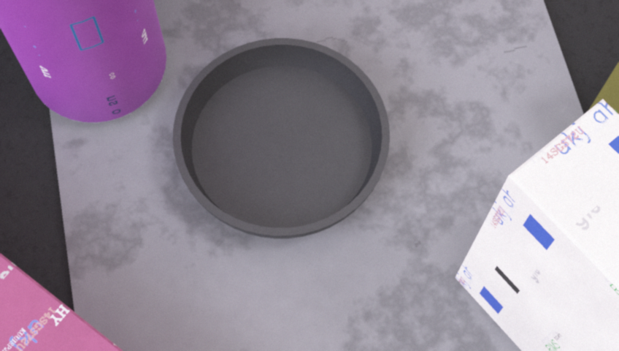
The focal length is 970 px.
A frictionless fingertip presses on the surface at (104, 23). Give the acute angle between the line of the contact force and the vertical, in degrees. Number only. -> 90
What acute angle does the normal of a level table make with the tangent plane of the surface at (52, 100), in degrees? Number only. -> 0
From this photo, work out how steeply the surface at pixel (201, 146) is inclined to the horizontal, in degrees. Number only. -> 0
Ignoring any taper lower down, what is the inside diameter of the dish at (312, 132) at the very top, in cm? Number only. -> 7
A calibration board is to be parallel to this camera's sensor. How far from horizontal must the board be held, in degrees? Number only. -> 22
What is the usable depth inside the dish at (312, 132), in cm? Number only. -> 1
